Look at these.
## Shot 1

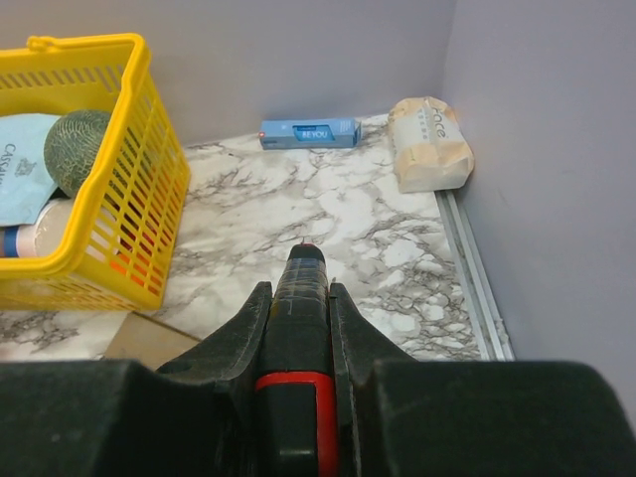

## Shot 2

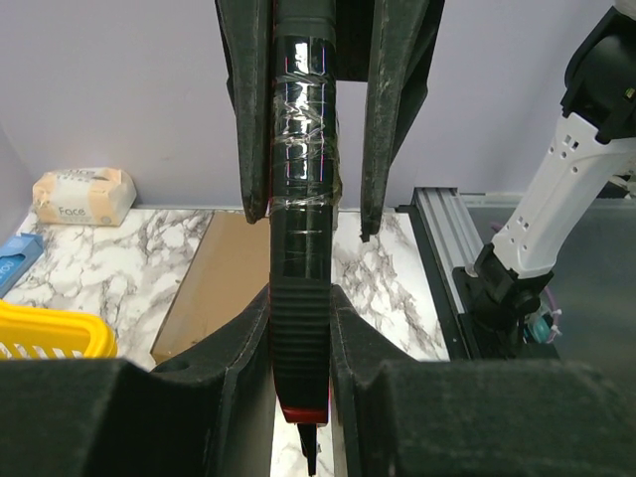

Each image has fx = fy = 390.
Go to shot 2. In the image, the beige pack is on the left.
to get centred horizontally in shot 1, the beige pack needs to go left.
